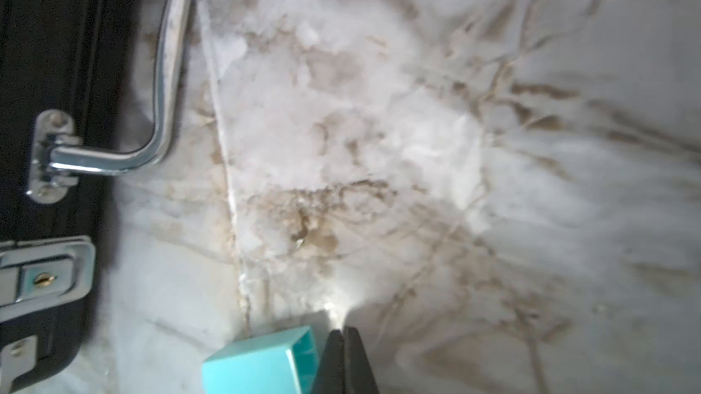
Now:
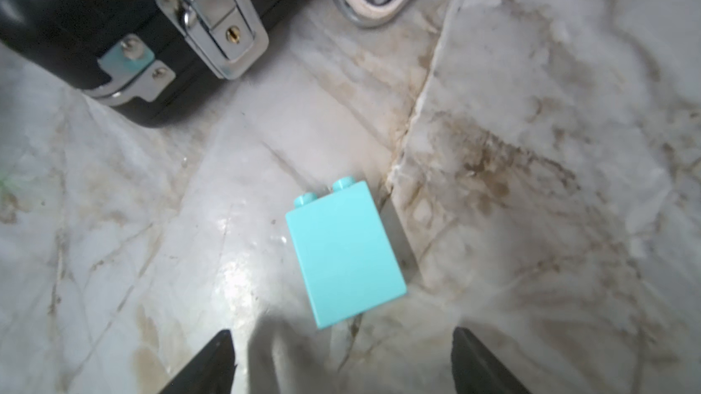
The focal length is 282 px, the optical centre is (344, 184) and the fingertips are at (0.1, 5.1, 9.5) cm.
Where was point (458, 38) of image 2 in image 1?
[231, 112]
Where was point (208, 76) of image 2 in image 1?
[69, 304]
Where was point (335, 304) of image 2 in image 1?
out of view
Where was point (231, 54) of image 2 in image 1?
[60, 287]
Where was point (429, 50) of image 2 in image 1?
[215, 142]
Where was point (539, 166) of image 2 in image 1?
[351, 194]
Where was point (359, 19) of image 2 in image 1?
[149, 159]
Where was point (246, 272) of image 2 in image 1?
out of view
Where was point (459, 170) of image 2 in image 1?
[289, 246]
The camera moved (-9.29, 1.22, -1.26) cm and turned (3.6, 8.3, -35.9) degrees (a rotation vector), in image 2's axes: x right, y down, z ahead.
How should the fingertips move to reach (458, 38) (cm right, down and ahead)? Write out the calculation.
Match in image 1: (231, 112)
Lens distortion: small
With the camera's turn undone = (231, 112) rotated by (-3.6, -8.3, 35.9) degrees = (249, 59)
Disparity in x = 249 - 458 = -209 px
Pixels from centre = 249 - 344 = -95 px
Depth = (focal length * move right - pixels from centre * move ahead) / disparity = (282 * (-9.29) - (-95) * (-1.26)) / (-209) = (-2619.78 - 119.7) / (-209) = -2739.48 / (-209) = 13.1 cm
Right of the camera ~ 5.3 cm
Down from the camera ~ -6.3 cm
Offset = (right, down, depth) - fingertips = (5.3, -6.3, 13.1) - (0.1, 5.1, 9.5) = (5.2, -11.4, 3.6) cm
Between the fingers? no
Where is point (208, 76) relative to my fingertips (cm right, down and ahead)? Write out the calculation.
Match in image 1: (69, 304)
Lens distortion: small
With the camera's turn undone = (69, 304) rotated by (-3.6, -8.3, 35.9) degrees = (-57, 111)
Disparity in x = -57 - 208 = -265 px
Pixels from centre = -57 - 344 = -401 px
Depth = (focal length * move right - pixels from centre * move ahead) / disparity = (282 * (-9.29) - (-401) * (-1.26)) / (-265) = (-2619.78 - 505.26) / (-265) = -3125.04 / (-265) = 11.8 cm
Right of the camera ~ -5.7 cm
Down from the camera ~ -4.2 cm
Offset = (right, down, depth) - fingertips = (-5.7, -4.2, 11.8) - (0.1, 5.1, 9.5) = (-5.8, -9.3, 2.3) cm
Between the fingers? no
